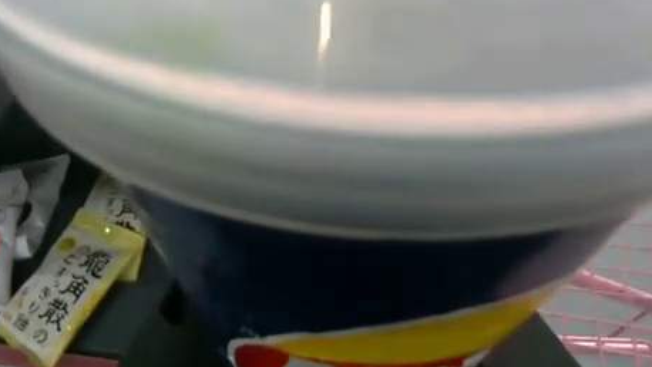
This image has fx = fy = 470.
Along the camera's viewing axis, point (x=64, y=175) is 69.8 centimetres out.
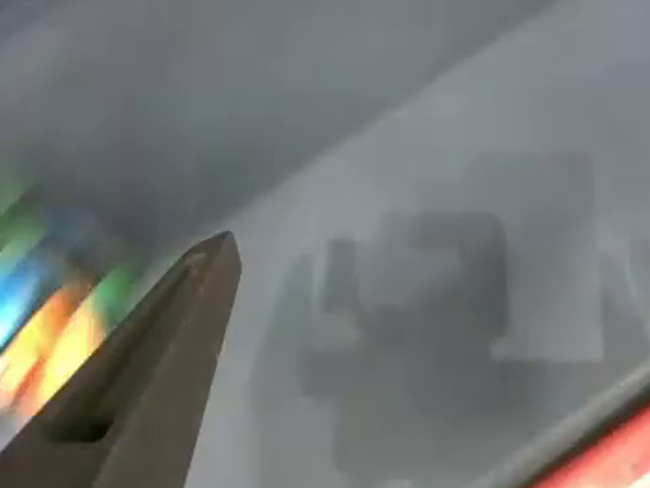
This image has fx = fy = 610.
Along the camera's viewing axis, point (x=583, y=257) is 19.3 centimetres out.
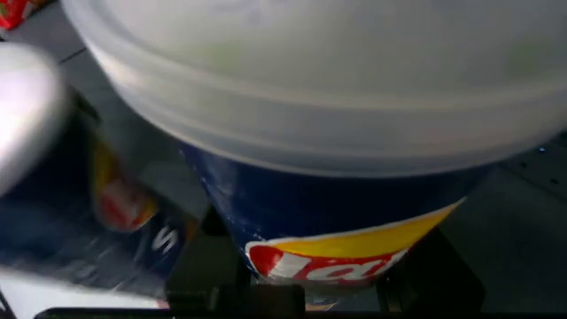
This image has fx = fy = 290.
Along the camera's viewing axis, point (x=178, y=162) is 31.5 centimetres out.
